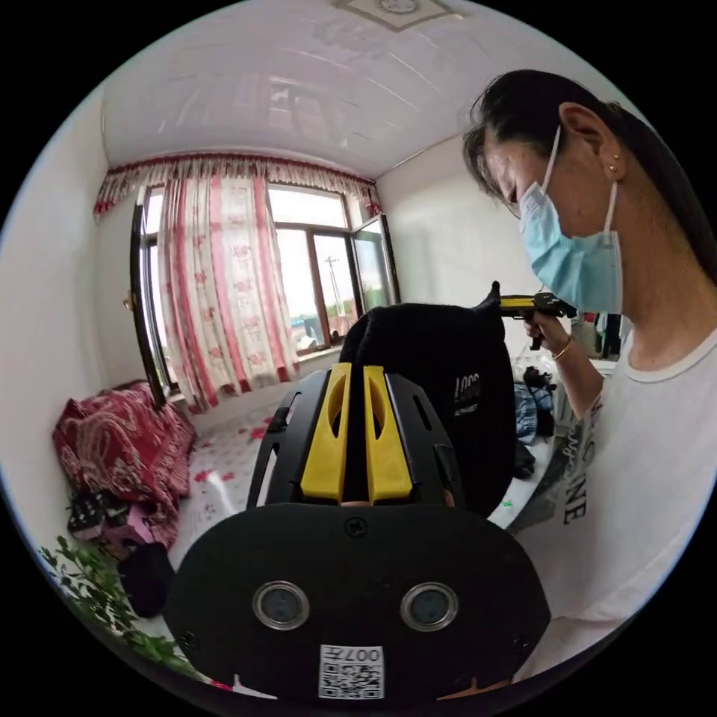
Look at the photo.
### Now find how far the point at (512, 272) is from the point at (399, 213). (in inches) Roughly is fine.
54 in

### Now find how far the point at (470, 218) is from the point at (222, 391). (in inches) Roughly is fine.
102 in

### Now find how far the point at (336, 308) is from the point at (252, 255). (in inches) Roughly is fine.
42 in

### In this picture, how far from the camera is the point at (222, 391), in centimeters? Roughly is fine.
138 cm

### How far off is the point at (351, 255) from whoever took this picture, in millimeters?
2293 mm

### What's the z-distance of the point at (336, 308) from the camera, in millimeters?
2286 mm

